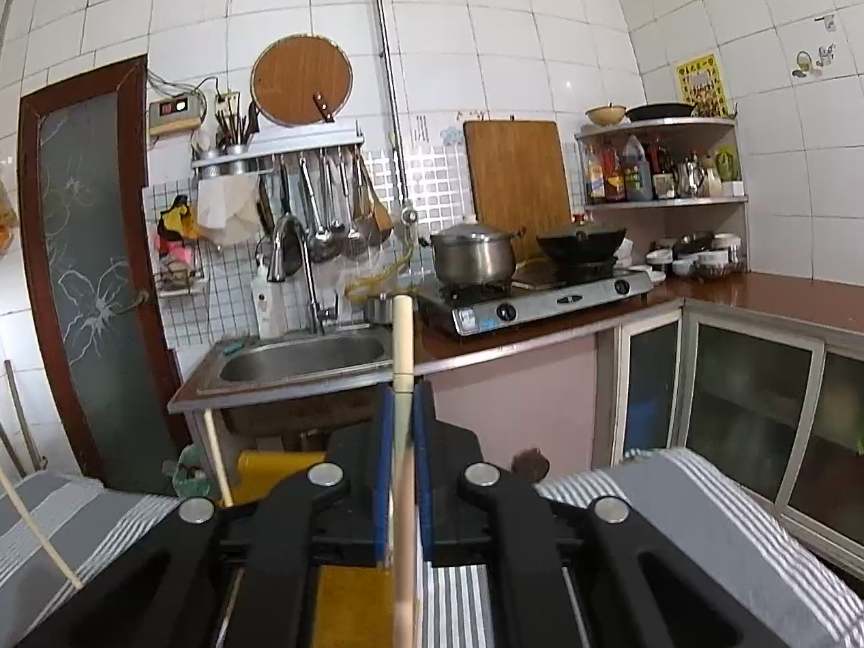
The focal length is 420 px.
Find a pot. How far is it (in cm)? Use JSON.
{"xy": [472, 252], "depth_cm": 117.3}
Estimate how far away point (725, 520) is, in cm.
27.7
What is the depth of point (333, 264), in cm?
142.5
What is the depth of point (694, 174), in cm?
132.1
